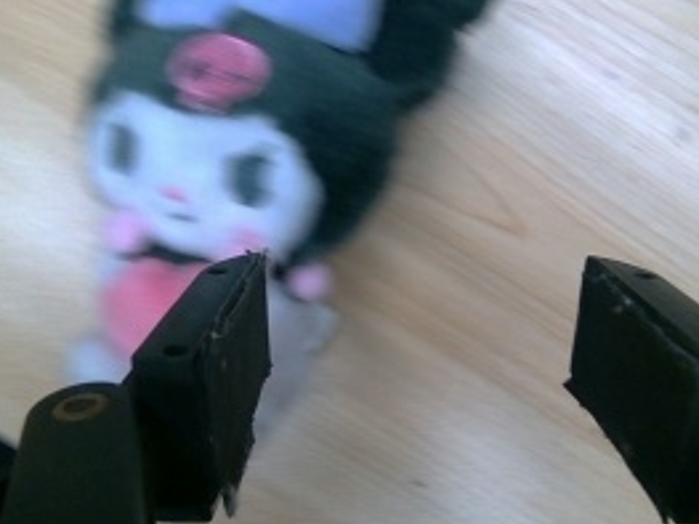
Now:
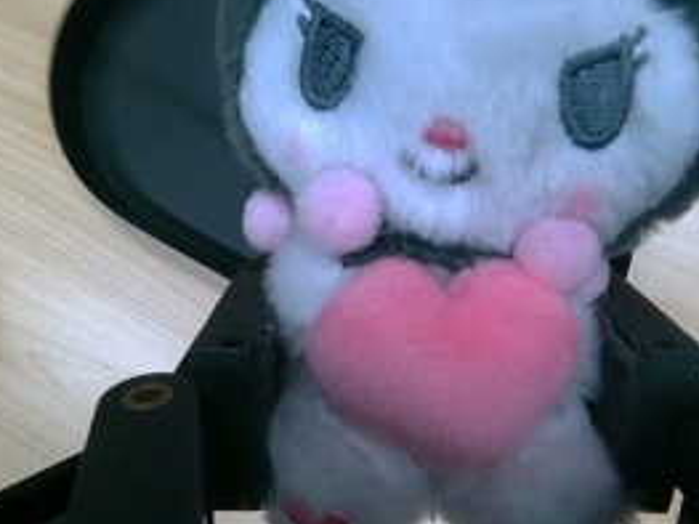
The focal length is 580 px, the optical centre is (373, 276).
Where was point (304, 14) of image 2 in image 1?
moved
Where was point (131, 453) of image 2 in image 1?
on the gripper
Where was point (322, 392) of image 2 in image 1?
moved
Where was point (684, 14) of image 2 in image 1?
moved
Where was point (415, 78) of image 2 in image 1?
moved
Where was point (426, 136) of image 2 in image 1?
moved
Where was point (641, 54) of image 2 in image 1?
moved
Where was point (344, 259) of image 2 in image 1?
moved
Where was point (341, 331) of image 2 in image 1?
moved
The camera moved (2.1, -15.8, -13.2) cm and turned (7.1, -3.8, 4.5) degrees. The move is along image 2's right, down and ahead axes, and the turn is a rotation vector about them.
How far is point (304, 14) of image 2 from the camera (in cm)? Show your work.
In image 1: it moved, so can't triangulate
Depth by eye ≈ 6.9 cm
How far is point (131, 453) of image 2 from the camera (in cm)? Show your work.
In image 1: it moves with the camera, so can't triangulate
Depth by eye ≈ 6.0 cm
